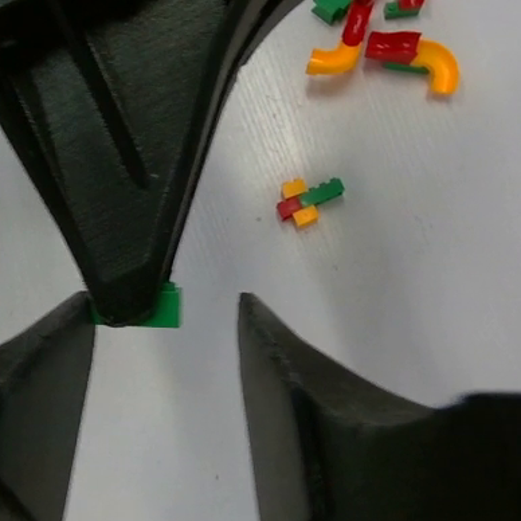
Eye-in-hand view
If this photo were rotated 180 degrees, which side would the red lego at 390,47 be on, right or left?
left
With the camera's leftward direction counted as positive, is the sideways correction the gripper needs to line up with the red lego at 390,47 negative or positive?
negative
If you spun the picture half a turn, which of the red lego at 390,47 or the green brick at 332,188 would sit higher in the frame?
the green brick
